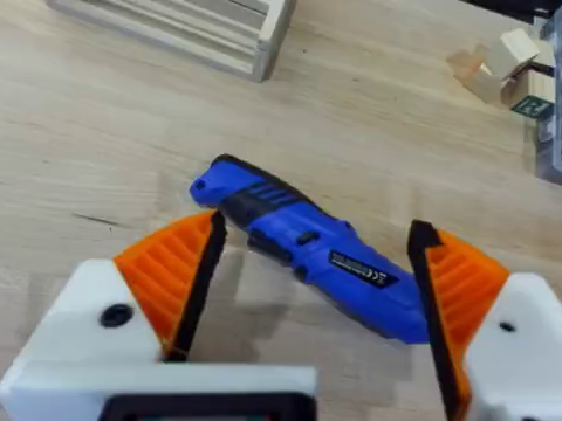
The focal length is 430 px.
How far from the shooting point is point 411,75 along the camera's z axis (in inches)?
15.92

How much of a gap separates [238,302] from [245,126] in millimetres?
143

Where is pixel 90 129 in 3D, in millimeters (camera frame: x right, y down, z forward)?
(-143, -62, 333)

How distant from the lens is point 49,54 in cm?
34.6

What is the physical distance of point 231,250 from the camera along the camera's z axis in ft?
1.061

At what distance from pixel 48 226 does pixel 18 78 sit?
0.120 m

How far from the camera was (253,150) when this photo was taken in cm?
35.1

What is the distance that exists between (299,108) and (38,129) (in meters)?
0.201

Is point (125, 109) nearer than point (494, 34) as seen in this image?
Yes

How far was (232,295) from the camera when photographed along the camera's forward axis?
0.314 m

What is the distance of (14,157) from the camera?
0.317 meters

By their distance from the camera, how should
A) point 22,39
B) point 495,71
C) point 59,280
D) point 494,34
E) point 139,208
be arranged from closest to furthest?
point 59,280, point 139,208, point 22,39, point 495,71, point 494,34

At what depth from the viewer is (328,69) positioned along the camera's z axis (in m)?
0.389

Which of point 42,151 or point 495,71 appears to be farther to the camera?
point 495,71

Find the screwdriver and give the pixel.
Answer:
(309, 244)

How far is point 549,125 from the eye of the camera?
38.6 centimetres

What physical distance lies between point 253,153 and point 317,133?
60 millimetres

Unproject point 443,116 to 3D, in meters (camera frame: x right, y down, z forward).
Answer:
(0.154, -0.090, 0.396)
